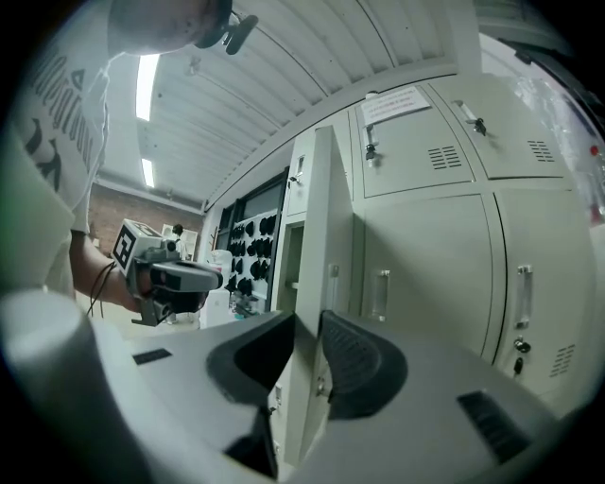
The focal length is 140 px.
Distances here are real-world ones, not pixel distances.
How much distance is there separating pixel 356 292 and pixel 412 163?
0.333m

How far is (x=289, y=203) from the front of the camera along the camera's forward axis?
531 millimetres

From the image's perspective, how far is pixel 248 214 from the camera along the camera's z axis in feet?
9.073

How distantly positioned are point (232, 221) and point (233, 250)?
0.721 metres

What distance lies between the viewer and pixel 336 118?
0.468 meters

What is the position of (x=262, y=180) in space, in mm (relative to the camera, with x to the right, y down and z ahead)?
(-749, -1043, 2245)

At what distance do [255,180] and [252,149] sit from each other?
0.509 meters

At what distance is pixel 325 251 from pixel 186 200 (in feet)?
16.888

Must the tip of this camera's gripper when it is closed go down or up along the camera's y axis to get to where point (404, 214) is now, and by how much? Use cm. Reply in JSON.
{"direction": "up", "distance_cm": 11.2}

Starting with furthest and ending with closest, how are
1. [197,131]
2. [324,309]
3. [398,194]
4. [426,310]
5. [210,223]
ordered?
[210,223]
[197,131]
[398,194]
[426,310]
[324,309]

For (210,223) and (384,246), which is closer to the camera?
(384,246)

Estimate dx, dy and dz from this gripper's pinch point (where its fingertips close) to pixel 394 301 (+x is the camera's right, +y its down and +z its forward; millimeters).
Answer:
(183, 66, 140)

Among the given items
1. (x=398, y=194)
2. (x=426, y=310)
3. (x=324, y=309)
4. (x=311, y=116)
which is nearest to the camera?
(x=324, y=309)

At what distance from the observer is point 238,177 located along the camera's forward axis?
232.8 cm

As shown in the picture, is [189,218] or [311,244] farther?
[189,218]

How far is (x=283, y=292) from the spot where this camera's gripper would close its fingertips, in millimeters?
406

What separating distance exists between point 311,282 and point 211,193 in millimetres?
4357

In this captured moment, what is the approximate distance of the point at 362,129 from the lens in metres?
0.376

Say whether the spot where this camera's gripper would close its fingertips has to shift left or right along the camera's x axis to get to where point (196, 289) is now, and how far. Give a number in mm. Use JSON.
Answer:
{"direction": "left", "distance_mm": 146}

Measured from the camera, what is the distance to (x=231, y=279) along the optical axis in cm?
254.1

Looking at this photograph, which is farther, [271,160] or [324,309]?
[271,160]

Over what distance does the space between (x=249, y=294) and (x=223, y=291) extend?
0.579 meters

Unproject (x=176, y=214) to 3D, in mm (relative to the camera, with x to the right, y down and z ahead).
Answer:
(-3908, -826, 3360)

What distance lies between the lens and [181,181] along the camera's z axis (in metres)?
2.721

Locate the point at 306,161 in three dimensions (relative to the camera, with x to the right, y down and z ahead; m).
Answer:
(0.001, -0.320, 0.522)

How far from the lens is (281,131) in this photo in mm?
1554

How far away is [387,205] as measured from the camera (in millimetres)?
296
